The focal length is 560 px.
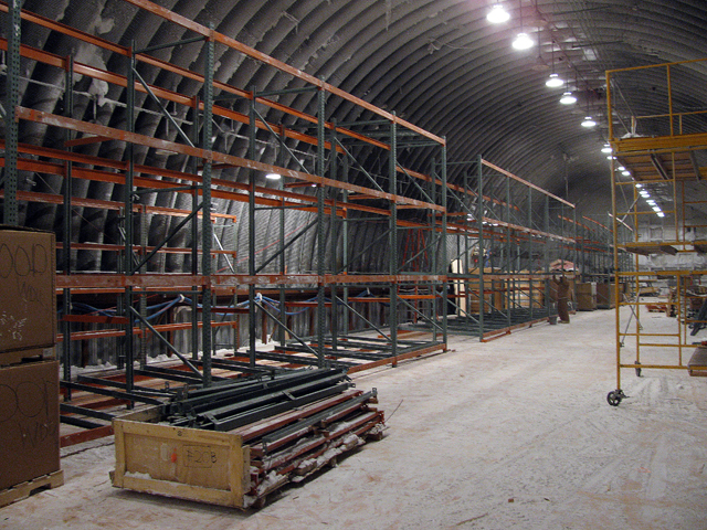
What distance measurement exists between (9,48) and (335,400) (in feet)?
14.6

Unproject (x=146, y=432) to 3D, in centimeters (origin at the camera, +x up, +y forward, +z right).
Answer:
(-134, 449, -165)

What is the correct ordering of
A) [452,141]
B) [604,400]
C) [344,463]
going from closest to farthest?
[344,463], [604,400], [452,141]

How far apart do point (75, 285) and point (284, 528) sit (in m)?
3.10

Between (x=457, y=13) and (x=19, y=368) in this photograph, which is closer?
(x=19, y=368)

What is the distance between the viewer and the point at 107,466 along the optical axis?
5.28 m

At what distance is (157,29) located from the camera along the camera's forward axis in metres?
9.24

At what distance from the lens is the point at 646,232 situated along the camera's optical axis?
42125 millimetres

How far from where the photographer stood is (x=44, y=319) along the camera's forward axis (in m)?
4.55

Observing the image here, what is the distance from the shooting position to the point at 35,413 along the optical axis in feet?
14.4

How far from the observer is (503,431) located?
6316 mm

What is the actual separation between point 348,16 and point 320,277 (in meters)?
6.62

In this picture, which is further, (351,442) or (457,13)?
(457,13)

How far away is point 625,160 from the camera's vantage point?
8.05m

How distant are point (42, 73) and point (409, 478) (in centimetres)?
777

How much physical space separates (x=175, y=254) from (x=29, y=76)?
4.46 metres

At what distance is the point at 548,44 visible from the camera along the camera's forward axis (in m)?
17.0

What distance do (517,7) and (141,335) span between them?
12.3 meters

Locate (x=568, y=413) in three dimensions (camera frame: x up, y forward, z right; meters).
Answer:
(-1.87, 7.07, 2.70)

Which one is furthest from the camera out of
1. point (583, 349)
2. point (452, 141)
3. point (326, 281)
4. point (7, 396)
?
point (452, 141)

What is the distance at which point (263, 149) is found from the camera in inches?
499

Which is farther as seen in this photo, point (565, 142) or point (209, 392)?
point (565, 142)

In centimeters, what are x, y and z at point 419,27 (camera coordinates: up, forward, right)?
(601, 1420, 166)
